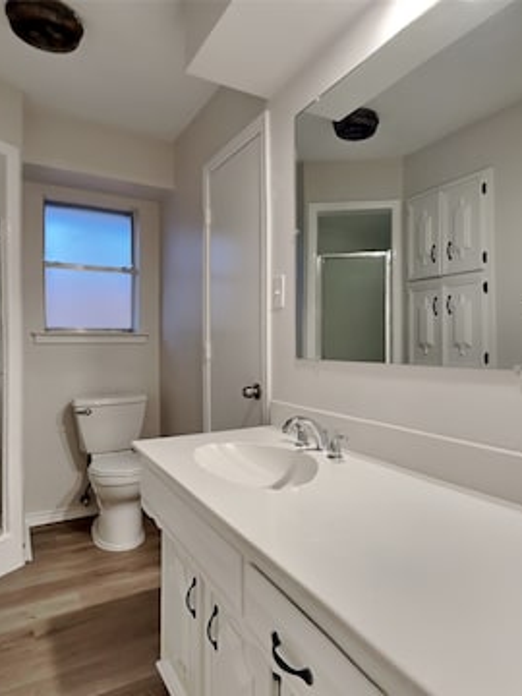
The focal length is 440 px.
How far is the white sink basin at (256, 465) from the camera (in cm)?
133.8
